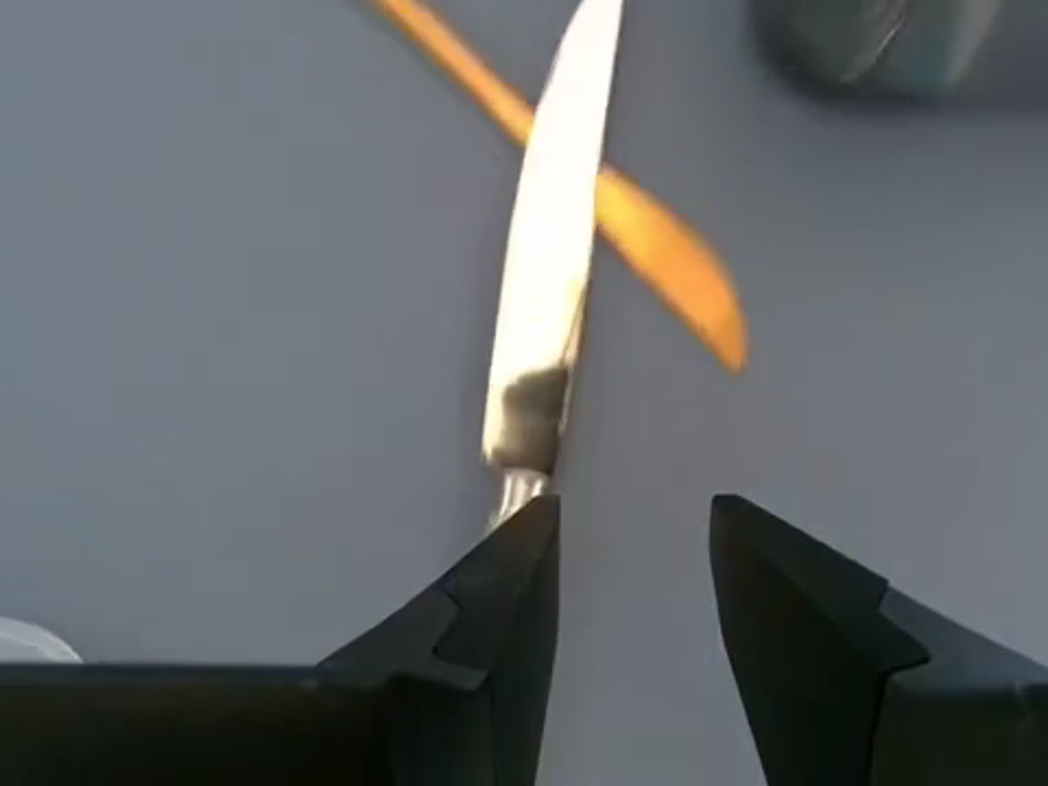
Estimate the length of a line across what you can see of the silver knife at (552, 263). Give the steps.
Actual size ≈ 2.0 cm
Endpoints: (505, 257), (587, 268)
Apparent size = √((587 - 505)² + (268 - 257)²) = 83 px
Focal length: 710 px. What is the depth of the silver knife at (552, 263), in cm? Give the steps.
Distance from the camera = focal length · actual size / apparent size = 710 · 2.0 / 83 = 17.1 cm
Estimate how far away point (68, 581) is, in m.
0.174
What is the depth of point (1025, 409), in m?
0.167
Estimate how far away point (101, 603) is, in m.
0.173
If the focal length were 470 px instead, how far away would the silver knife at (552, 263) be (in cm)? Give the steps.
Distance from the camera = focal length · actual size / apparent size = 470 · 2.0 / 83 = 11.3 cm
